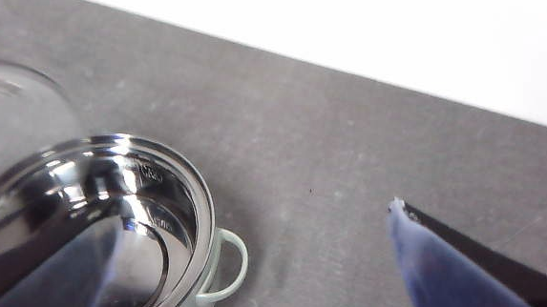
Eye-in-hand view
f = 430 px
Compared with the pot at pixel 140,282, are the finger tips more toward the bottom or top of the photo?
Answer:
top
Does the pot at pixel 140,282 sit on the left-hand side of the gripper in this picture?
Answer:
yes
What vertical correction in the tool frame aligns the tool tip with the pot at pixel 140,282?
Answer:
down: 10.4 in
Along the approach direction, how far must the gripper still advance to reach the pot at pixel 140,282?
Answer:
10.6 in
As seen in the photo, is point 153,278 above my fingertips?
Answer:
no
